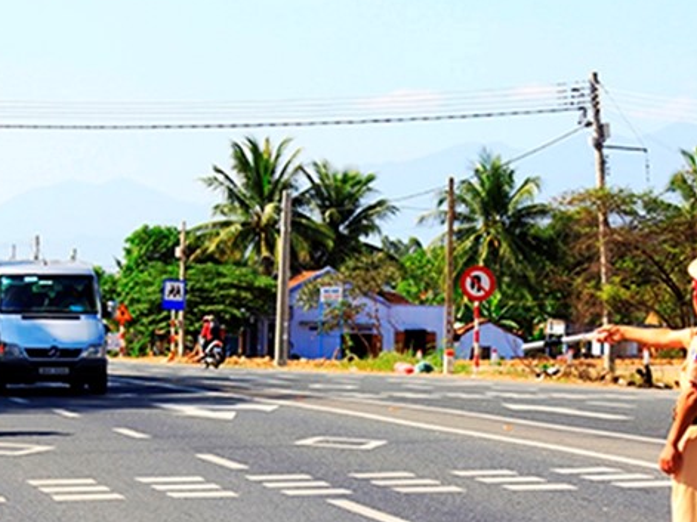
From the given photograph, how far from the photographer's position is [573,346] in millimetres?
66674

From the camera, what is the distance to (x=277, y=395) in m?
29.8

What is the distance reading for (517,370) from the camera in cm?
4762

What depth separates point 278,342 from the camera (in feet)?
185

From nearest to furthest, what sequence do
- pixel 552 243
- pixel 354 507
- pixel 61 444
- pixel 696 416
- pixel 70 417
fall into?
1. pixel 696 416
2. pixel 354 507
3. pixel 61 444
4. pixel 70 417
5. pixel 552 243

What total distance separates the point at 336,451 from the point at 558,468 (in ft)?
8.83

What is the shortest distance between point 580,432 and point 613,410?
523 centimetres

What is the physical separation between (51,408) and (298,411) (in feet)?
12.2

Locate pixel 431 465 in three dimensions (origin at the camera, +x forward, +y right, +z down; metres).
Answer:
(16.48, 0.79, 1.94)

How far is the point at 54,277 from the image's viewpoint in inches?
1179

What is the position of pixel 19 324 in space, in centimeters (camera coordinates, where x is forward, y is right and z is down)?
(2923, -553, 107)

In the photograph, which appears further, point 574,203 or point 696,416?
point 574,203

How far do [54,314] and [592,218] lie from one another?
29.4 metres

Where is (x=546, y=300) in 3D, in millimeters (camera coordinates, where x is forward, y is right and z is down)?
(78603, 8955, 1807)

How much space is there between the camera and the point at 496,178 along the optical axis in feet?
241

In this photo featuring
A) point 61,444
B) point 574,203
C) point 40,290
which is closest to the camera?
point 61,444

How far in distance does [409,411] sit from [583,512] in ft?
40.0

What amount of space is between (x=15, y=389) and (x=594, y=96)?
20.8 metres

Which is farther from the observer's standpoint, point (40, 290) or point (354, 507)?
point (40, 290)

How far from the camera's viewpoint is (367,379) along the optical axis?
132 ft

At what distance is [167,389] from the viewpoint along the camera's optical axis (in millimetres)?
31984

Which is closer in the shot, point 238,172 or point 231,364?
point 231,364

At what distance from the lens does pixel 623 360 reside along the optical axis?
5892 centimetres
